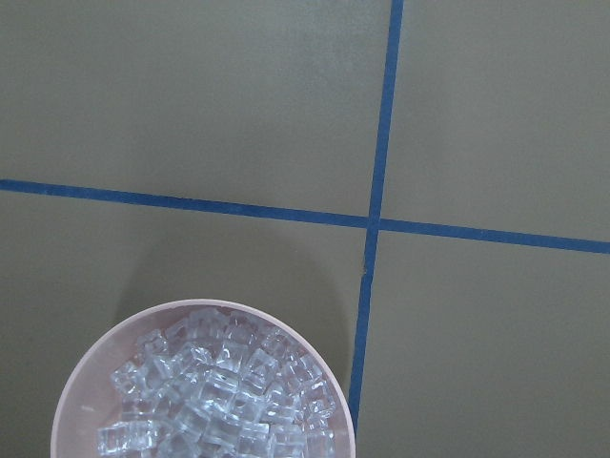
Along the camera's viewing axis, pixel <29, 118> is 39.2 centimetres out.
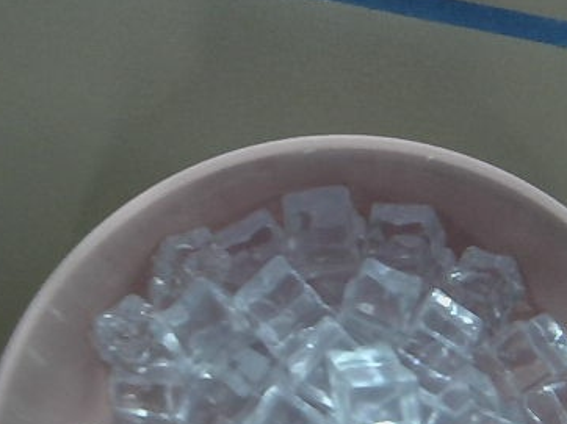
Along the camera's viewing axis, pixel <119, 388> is 24.0 centimetres out.
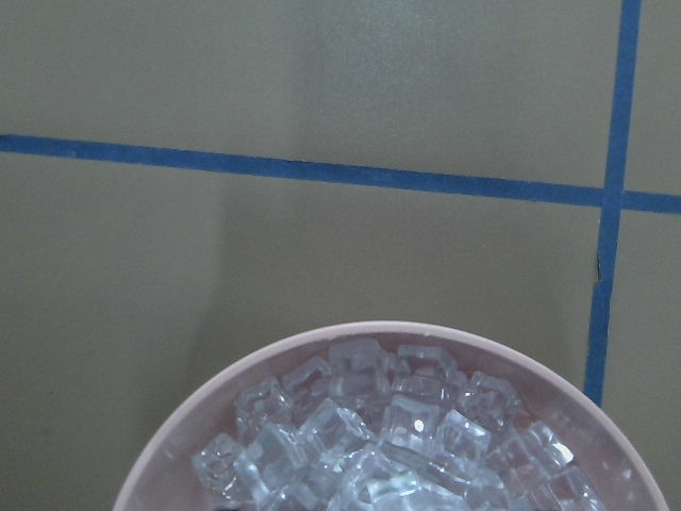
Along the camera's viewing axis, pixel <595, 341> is 26.0 centimetres out.
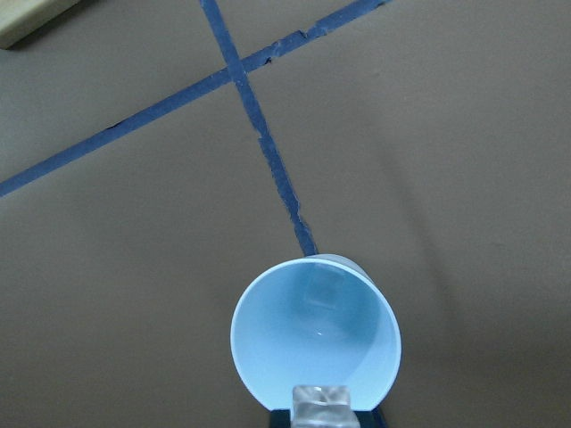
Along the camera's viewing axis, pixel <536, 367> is 24.4 centimetres out.
